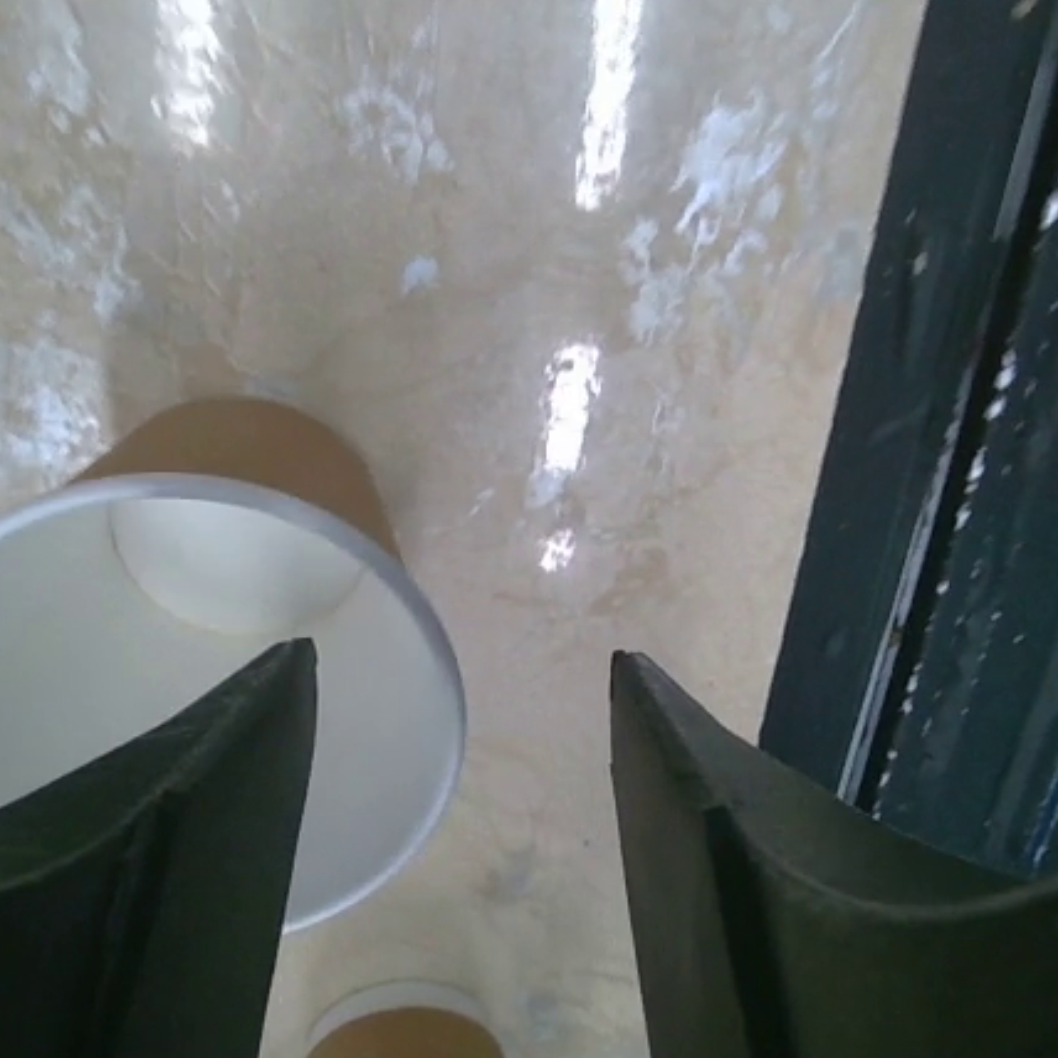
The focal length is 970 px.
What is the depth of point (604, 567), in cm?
25.6
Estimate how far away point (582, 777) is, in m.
0.282
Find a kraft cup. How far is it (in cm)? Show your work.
Position in the image: (401, 1036)
Opposite edges: (310, 1036), (493, 1036)
Size in pixels = 493 - 310 = 183 px
True size ~ 5.7 cm
Depth = focal length * true size / size in pixels = 970 * 5.7 / 183 = 30.2 cm
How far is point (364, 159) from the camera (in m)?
0.207
